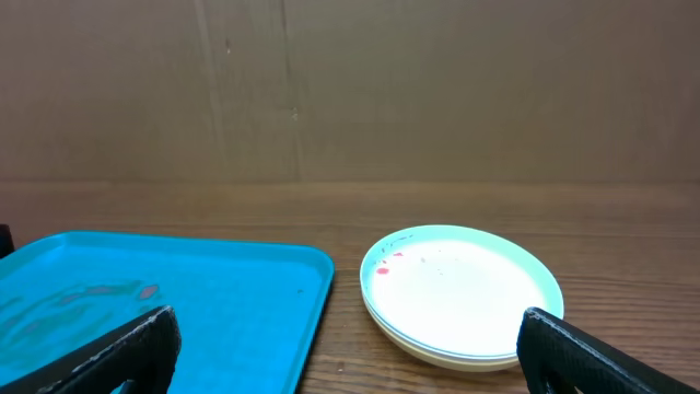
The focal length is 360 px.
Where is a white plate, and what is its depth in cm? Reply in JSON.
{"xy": [453, 282], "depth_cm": 37.7}
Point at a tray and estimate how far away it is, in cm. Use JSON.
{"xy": [244, 289], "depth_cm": 38.6}
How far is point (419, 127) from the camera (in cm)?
58.6
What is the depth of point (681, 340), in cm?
30.2
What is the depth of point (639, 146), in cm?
55.7
